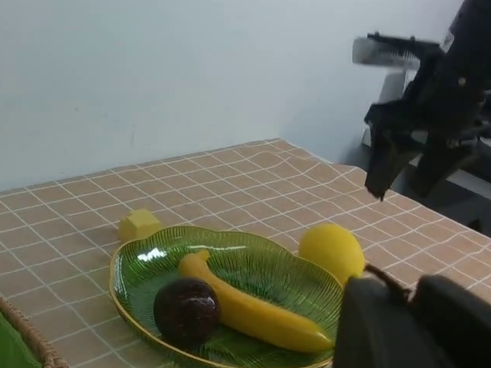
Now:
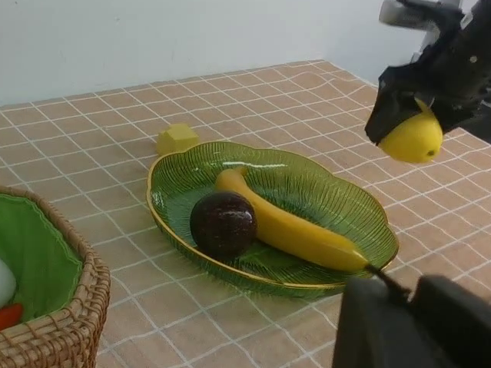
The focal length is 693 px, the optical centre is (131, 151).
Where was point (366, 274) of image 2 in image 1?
[330, 356]
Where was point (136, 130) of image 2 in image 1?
[98, 217]
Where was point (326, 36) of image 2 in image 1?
[280, 116]
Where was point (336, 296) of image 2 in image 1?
out of view
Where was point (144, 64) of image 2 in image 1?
[105, 150]
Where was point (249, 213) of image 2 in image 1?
[211, 299]
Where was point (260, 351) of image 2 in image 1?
out of view
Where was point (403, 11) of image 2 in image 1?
moved
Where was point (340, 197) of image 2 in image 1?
[301, 277]
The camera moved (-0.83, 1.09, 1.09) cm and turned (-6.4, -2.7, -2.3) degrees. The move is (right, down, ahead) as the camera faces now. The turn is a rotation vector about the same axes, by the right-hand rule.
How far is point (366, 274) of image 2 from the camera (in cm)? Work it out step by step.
Match in image 1: (330, 356)
Lens distortion: small
Corrected for the turn = (330, 356) rotated by (6.4, 2.7, 2.3) degrees = (353, 285)
Disparity in x = 353 - 366 = -13 px
Pixels from centre = 353 - 131 = 222 px
Depth = (focal length * move right - pixels from centre * move ahead) / disparity = (693 * (-0.83) - 222 * 1.09) / (-13) = (-575.19 - 241.98) / (-13) = -817.17 / (-13) = 62.9 cm
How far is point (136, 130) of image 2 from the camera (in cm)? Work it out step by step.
Match in image 1: (98, 217)
Lens distortion: small
Corrected for the turn = (98, 217) rotated by (6.4, 2.7, 2.3) degrees = (130, 139)
Disparity in y = 139 - 130 = 9 px, too small to triangulate
Depth ≈ 92.1 cm
